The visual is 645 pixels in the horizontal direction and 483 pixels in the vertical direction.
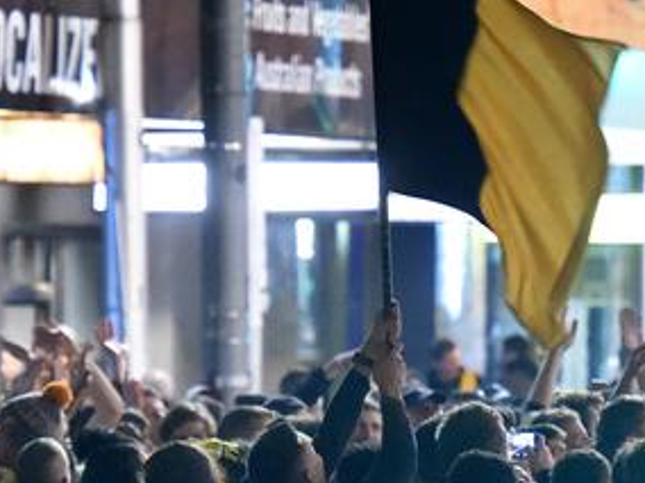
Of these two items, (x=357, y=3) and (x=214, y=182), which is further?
(x=357, y=3)

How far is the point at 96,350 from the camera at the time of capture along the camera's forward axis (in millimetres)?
19212

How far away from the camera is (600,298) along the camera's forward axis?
38.1 metres

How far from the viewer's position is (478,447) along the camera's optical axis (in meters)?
12.2

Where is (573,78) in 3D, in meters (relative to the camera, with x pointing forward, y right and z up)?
(12.65, 0.92, 0.60)

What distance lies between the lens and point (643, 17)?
38460 millimetres

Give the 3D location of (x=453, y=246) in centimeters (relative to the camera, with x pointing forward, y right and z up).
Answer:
(3591, 136, -5)

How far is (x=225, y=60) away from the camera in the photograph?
748 inches

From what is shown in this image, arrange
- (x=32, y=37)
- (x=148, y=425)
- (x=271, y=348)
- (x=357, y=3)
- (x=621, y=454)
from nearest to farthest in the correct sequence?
(x=621, y=454)
(x=148, y=425)
(x=32, y=37)
(x=357, y=3)
(x=271, y=348)

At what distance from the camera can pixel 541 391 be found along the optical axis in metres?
16.8

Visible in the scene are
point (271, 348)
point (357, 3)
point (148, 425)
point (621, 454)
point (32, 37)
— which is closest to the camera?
point (621, 454)

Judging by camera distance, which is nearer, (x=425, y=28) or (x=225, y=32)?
(x=425, y=28)

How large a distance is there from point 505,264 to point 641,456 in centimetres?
115

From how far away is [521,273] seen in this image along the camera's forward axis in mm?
12489

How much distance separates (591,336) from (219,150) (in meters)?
19.3

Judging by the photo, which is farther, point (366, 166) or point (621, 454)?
point (366, 166)

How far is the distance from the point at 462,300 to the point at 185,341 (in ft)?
16.2

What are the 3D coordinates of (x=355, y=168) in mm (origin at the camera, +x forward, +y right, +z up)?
(29162, 278, 614)

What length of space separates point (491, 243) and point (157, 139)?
9.32m

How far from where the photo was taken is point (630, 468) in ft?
37.4

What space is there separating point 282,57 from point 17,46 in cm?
367

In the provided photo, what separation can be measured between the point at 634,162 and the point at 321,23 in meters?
8.14

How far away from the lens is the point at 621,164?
35.6 metres
